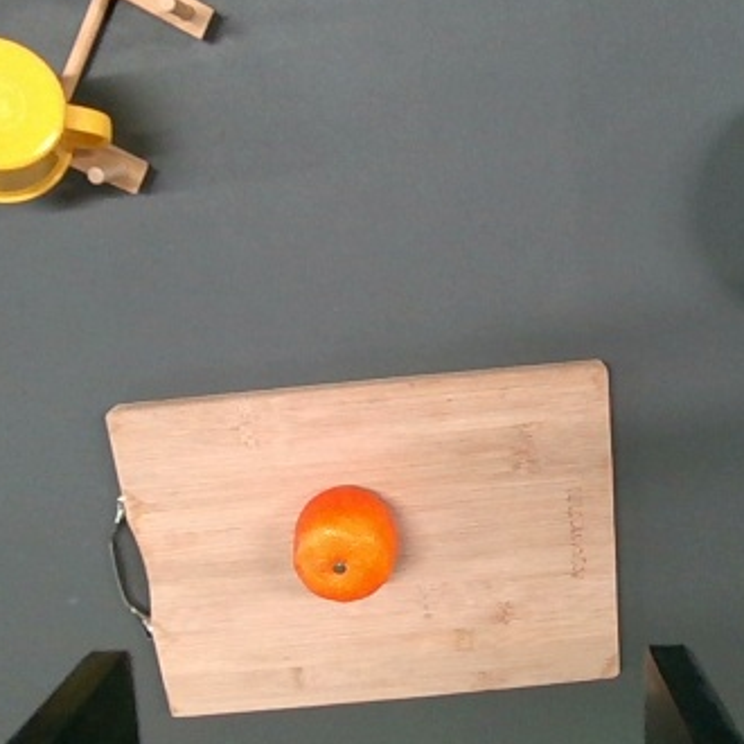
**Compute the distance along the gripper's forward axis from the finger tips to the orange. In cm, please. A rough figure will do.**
About 37 centimeters

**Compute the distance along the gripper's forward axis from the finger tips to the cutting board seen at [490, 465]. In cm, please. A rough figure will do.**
About 42 centimeters

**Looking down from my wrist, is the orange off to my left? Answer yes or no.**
Yes

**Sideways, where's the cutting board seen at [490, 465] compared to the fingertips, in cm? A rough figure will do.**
4 centimeters to the right

